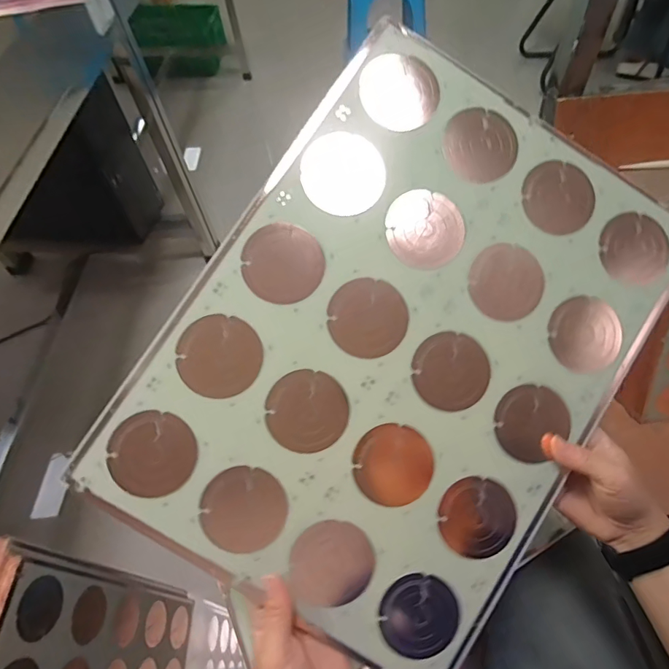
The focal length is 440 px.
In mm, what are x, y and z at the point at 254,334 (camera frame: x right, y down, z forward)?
(-59, 2, 359)

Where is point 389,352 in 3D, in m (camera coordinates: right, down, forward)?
(0.046, 0.015, 0.351)

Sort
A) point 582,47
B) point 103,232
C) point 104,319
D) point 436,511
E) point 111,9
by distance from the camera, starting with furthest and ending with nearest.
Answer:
point 103,232 > point 104,319 > point 111,9 > point 582,47 > point 436,511

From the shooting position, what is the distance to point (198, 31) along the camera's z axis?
2056 millimetres

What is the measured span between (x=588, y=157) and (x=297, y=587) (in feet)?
1.382

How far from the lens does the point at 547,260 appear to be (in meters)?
0.350

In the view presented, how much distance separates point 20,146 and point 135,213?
607mm

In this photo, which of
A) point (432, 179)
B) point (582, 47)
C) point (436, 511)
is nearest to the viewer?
point (436, 511)

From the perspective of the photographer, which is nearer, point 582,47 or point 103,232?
point 582,47

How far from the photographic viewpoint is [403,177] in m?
0.368

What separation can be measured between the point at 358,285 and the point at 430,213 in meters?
0.086

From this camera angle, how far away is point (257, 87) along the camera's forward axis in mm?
2054

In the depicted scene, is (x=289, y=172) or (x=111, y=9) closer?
(x=289, y=172)

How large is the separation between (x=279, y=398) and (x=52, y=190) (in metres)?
0.953

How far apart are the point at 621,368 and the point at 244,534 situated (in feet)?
1.084

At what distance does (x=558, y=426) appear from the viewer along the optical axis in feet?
1.088

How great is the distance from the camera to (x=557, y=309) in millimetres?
347

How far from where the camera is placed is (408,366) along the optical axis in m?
0.348

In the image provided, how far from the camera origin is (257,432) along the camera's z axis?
34.8 centimetres

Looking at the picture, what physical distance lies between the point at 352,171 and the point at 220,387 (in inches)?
7.91

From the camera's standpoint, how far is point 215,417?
1.152 feet

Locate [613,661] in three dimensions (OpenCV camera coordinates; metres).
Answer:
(0.290, 0.341, 0.396)
